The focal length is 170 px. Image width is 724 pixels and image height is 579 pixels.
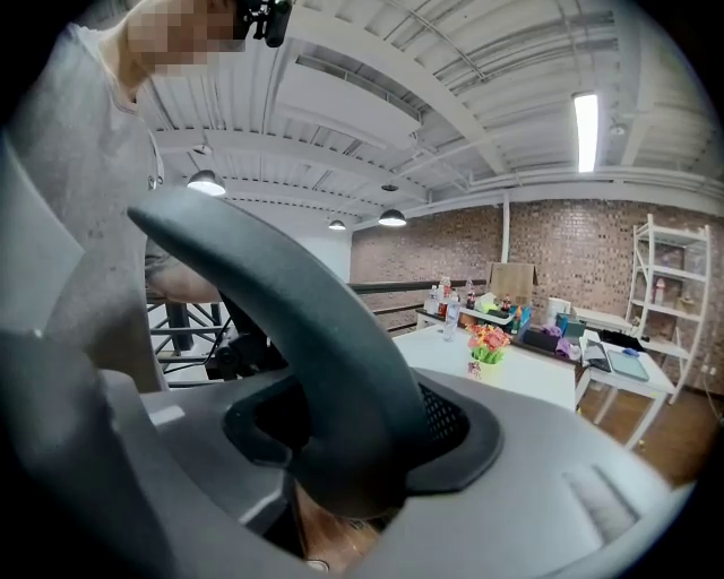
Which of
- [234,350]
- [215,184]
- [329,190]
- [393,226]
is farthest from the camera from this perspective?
[393,226]

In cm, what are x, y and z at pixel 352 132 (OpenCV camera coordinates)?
(-12.6, -183.9, 163.5)

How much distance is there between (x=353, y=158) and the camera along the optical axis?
2607 mm

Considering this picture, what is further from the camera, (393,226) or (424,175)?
(393,226)

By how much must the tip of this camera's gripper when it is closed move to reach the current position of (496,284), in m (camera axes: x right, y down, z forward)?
(0.953, -0.067, 0.929)

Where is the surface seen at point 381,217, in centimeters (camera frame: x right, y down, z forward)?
(35.0, -127.8, 303.6)

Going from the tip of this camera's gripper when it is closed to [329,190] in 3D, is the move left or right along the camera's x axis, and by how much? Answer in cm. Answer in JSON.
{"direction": "left", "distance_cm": 88.3}

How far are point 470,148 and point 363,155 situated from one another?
1730mm

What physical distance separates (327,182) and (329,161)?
140.0 centimetres

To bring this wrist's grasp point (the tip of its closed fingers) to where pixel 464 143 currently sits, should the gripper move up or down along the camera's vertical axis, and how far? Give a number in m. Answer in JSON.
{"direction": "up", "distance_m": 2.104}

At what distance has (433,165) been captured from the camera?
7.304ft

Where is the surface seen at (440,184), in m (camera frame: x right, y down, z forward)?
(1.766, -2.312, 3.359)

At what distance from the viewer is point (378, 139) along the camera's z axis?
5.952 ft

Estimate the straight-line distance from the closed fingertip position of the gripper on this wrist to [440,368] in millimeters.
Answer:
638

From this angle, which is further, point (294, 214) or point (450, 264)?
point (294, 214)

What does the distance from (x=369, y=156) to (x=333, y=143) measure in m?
0.692

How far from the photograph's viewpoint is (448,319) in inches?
32.30

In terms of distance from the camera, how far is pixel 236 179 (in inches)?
121.30

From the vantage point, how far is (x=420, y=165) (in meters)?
2.102

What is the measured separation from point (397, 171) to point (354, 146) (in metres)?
1.071

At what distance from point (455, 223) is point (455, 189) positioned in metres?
0.802

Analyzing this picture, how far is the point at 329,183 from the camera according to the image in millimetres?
3768

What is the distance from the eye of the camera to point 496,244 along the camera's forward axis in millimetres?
2613

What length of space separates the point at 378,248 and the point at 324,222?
7.783 ft

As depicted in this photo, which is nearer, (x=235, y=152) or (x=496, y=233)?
(x=235, y=152)

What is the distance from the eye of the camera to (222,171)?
261.9 cm

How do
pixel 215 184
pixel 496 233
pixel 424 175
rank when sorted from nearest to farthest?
1. pixel 215 184
2. pixel 496 233
3. pixel 424 175
